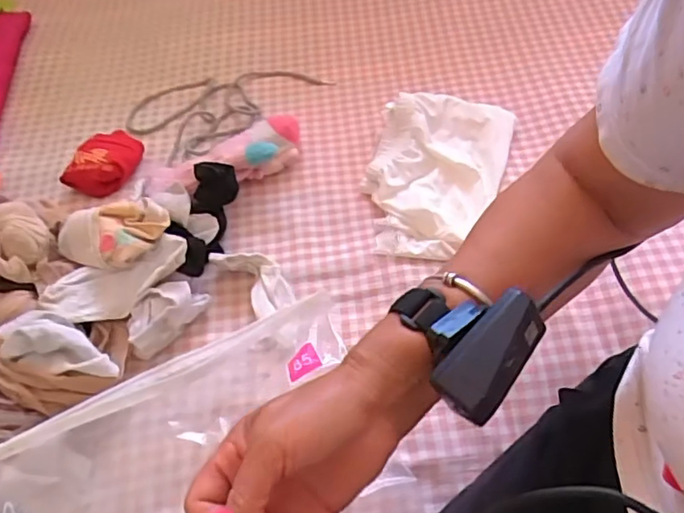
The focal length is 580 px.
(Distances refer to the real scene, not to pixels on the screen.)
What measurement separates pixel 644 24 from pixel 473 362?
0.180m

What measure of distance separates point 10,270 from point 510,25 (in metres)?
0.764

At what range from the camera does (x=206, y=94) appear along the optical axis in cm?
81.5

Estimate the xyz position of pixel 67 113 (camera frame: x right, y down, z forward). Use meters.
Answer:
(-0.375, -0.197, 0.811)

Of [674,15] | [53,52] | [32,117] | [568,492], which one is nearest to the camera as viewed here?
[674,15]

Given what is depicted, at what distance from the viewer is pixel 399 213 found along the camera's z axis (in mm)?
630

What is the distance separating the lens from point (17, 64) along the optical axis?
83.4 cm

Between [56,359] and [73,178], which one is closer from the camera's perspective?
[56,359]

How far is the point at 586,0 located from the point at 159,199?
686mm

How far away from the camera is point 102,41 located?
0.909 metres

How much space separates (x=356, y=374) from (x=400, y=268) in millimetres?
293

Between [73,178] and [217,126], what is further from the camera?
[217,126]

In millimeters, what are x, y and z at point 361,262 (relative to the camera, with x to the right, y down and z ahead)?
(21, 6, 628)

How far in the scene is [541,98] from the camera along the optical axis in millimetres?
918

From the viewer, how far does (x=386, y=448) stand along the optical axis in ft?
1.092

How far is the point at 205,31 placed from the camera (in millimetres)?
861

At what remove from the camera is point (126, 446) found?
53.5 cm

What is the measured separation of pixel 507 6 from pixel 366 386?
2.511 ft

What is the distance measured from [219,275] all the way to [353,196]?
178 mm

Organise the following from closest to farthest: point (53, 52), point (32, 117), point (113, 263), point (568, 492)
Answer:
point (568, 492) < point (113, 263) < point (32, 117) < point (53, 52)

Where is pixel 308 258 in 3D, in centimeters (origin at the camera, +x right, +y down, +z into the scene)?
(-3.6, 0.2, 64.0)

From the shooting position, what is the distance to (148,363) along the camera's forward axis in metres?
0.578
